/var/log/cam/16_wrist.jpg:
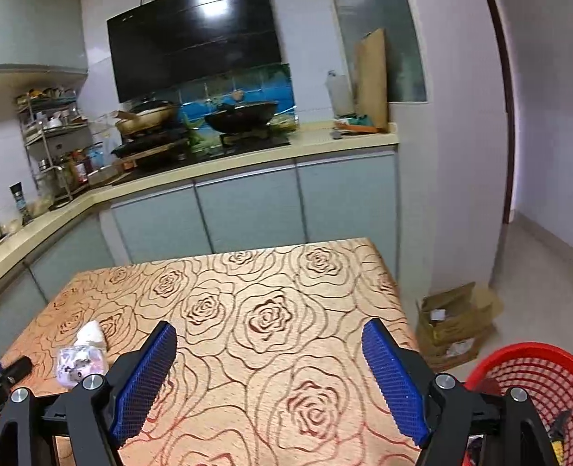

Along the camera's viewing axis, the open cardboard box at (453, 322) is 32.4 inches out.
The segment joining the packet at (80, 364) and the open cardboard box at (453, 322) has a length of 39.9 inches.
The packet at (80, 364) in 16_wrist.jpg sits 9.7 inches from the camera.
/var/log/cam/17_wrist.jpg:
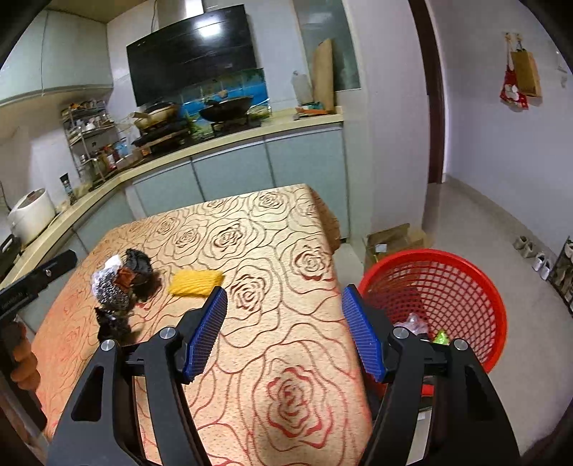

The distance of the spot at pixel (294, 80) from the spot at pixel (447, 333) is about 61.3 inches.
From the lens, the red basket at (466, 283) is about 9.1 inches away.
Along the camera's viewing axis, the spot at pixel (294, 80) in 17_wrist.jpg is 48.1 inches out.
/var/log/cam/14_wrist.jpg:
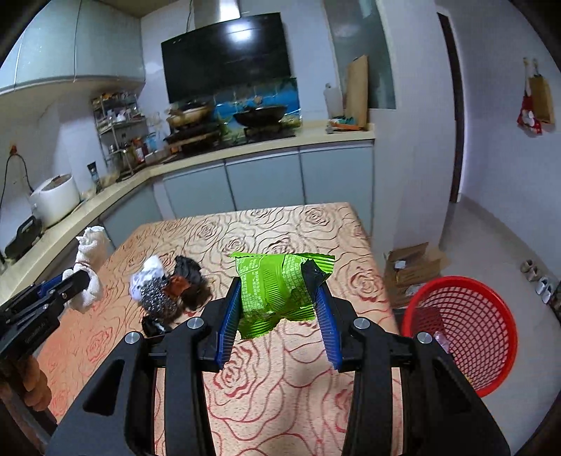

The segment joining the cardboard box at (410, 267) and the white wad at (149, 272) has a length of 40.5 inches.
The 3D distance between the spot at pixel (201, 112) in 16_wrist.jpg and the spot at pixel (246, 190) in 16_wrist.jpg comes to 27.0 inches.
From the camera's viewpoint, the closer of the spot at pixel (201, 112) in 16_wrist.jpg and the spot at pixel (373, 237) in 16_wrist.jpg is the spot at pixel (373, 237) in 16_wrist.jpg.
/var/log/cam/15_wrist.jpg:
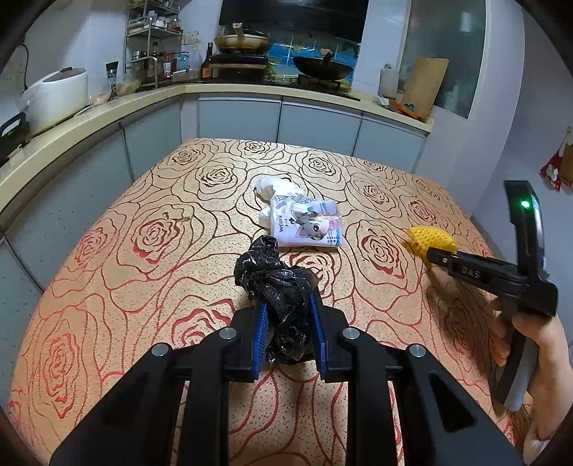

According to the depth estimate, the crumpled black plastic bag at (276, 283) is 4.6 inches from the camera.
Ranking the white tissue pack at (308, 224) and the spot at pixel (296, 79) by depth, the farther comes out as the spot at pixel (296, 79).
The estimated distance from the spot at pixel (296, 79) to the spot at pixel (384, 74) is 24.1 inches.
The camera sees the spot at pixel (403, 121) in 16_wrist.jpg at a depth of 34.0 inches.
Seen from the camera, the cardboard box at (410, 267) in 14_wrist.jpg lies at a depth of 34.8 inches.
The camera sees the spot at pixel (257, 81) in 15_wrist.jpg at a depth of 33.4 inches.
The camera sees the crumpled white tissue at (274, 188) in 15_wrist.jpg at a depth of 10.3 inches.
